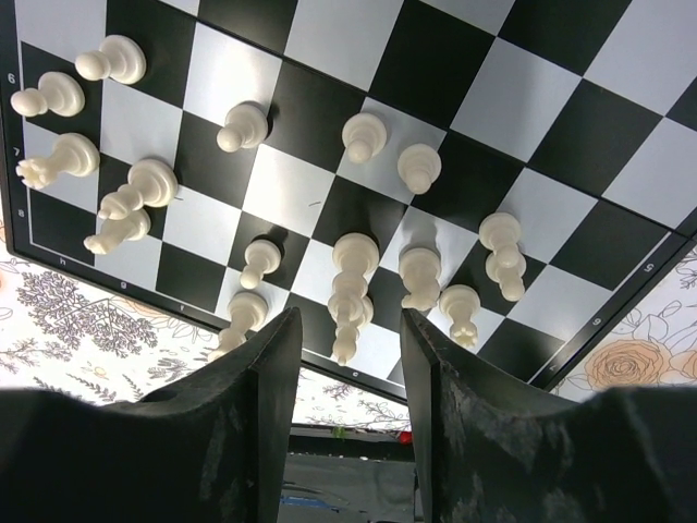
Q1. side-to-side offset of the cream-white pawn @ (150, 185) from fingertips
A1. 7.8 centimeters left

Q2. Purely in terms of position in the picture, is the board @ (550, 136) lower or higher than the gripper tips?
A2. higher

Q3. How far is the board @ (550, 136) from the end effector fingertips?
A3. 9.6 centimeters

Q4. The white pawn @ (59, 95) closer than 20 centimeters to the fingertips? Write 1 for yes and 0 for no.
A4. 1

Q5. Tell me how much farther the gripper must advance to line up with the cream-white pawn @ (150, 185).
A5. 5.1 centimeters

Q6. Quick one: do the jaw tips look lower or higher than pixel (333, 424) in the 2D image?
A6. higher

